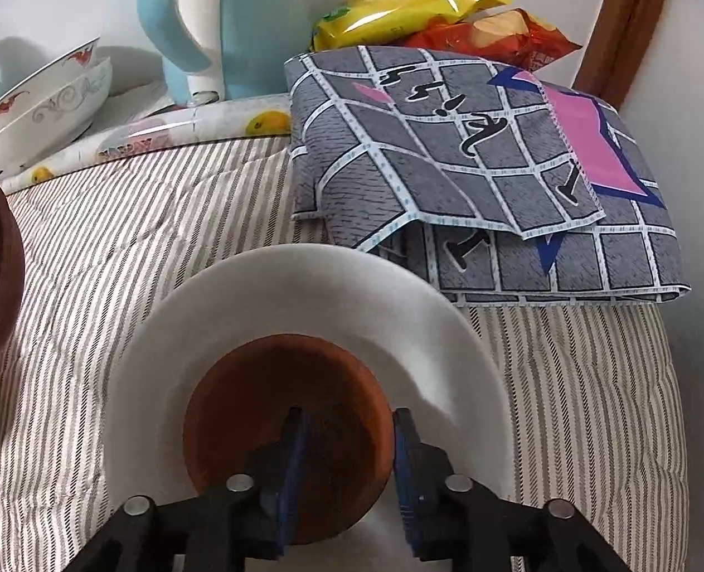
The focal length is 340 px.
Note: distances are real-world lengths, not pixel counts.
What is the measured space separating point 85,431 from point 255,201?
0.551ft

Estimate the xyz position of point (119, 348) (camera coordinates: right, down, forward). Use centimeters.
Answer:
(-12.5, 2.9, 15.1)

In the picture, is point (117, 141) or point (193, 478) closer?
point (193, 478)

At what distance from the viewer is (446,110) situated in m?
0.188

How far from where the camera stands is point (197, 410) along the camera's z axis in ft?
0.330

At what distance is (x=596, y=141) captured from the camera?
18.2 cm

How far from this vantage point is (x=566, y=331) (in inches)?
6.62

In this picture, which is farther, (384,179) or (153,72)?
(153,72)

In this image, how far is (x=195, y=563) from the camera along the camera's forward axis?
0.137 ft

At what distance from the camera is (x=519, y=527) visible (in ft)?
0.186

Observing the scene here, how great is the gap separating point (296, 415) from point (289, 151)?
0.624ft

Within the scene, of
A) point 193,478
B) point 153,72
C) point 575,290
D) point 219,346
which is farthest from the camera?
point 153,72

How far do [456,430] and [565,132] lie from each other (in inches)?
8.07

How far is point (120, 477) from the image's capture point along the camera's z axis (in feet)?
0.233

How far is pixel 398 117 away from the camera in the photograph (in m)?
0.174

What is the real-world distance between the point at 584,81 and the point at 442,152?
37.9 centimetres

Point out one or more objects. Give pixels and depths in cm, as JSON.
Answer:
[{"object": "white plate", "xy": [320, 296], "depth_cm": 11.8}]

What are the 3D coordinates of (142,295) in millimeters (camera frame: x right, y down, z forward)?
(-118, 2, 169)
